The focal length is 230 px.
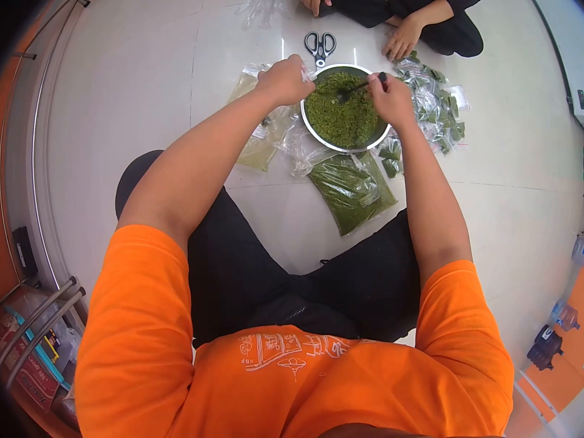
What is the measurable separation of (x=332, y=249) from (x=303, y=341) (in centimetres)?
41.9

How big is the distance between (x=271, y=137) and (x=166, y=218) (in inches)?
16.21

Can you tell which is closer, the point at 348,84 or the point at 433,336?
the point at 433,336

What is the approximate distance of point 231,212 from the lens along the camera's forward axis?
367mm

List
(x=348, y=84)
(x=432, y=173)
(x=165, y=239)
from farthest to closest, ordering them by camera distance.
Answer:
(x=348, y=84) > (x=432, y=173) > (x=165, y=239)

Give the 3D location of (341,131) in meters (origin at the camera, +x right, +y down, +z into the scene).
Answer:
(0.120, -0.223, 0.529)

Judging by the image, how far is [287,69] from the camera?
0.322m

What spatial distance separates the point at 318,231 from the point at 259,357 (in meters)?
0.457

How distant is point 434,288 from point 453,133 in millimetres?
578

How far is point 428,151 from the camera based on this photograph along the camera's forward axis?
1.051ft

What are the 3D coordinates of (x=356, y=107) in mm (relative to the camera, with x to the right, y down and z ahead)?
(162, -296, 523)

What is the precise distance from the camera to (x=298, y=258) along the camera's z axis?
0.644m

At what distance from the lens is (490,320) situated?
17.1cm

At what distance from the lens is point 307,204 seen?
622 mm

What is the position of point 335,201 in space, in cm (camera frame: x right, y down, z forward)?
(11.2, -4.4, 57.3)

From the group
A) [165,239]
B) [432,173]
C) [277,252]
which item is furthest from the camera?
[277,252]

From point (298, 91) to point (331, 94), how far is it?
25.2 cm

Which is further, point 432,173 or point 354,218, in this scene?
point 354,218

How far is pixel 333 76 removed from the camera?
1.599ft

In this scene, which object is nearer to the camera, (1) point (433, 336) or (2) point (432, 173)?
(1) point (433, 336)

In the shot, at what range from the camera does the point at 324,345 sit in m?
0.248

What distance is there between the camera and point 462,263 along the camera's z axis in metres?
0.250

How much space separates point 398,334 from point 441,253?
0.228 meters
